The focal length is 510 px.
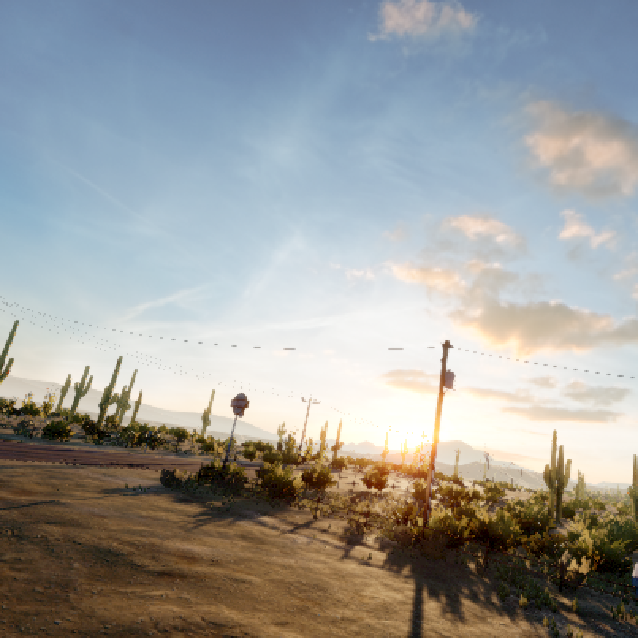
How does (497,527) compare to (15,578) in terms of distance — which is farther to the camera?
(497,527)

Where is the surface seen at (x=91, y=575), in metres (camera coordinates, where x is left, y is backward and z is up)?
(4.24, -10.17, -4.88)

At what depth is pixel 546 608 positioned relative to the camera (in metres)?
13.8

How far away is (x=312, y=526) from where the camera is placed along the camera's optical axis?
66.0 feet

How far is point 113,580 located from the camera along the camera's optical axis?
10139 mm

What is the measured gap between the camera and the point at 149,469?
28.0m

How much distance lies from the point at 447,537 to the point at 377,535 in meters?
2.70

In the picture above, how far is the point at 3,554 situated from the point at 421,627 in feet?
27.1

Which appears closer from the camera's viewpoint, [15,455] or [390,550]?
[390,550]

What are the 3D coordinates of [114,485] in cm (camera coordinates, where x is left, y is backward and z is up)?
(797, -2109, -665)

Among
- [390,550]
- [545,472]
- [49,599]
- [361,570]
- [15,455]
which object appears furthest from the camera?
[545,472]

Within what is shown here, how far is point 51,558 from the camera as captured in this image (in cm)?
1071

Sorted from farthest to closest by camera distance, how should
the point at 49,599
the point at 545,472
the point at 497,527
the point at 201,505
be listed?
1. the point at 545,472
2. the point at 497,527
3. the point at 201,505
4. the point at 49,599

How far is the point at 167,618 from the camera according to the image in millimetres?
8549

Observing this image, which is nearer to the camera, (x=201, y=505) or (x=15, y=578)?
(x=15, y=578)

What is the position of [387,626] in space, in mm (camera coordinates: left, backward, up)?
(-1372, -10016, -5975)

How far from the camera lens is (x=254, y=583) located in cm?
1139

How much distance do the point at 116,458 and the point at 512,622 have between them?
2532 cm

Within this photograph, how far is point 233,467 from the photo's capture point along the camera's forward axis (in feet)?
92.6

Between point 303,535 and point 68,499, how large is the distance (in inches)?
295

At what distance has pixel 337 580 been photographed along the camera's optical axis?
1282 cm

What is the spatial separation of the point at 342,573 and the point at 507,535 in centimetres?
1068

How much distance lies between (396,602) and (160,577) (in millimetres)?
5270
